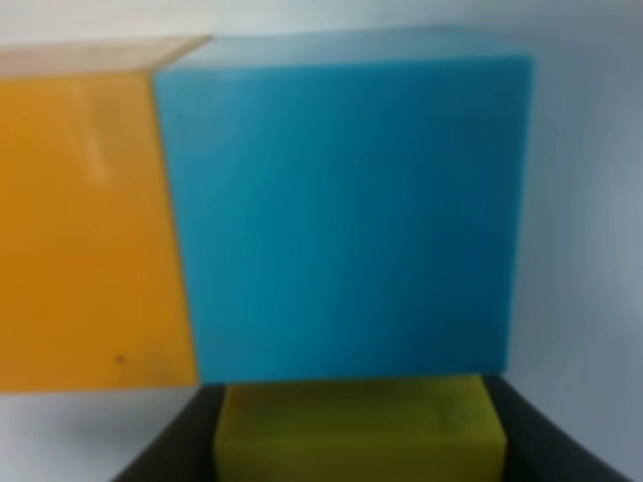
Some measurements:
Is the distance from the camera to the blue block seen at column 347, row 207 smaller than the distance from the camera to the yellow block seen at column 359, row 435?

yes

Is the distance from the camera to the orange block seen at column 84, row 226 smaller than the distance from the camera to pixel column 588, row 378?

yes

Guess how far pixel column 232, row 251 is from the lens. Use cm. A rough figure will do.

Somewhere near 7 cm.

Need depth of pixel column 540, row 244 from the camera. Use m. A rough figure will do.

Depth: 0.12 m.

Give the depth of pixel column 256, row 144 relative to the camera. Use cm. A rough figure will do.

7 cm or so.

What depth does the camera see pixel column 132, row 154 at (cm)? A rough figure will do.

It's about 7 cm away.

